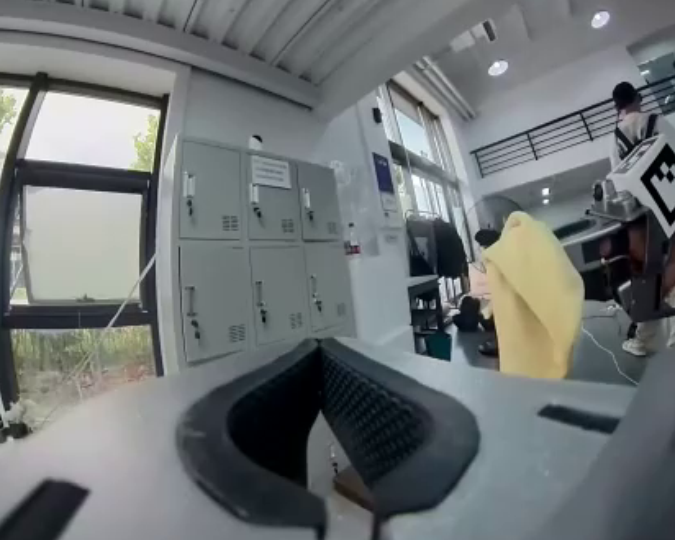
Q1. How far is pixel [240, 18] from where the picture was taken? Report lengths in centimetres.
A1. 105.9 cm.

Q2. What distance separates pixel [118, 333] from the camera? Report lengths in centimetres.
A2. 125.3 cm.

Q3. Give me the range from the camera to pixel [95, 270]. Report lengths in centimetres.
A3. 113.7 cm.

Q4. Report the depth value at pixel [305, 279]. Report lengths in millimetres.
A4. 1222 mm.

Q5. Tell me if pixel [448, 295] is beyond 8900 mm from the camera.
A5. No.

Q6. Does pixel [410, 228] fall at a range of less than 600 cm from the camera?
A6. Yes.

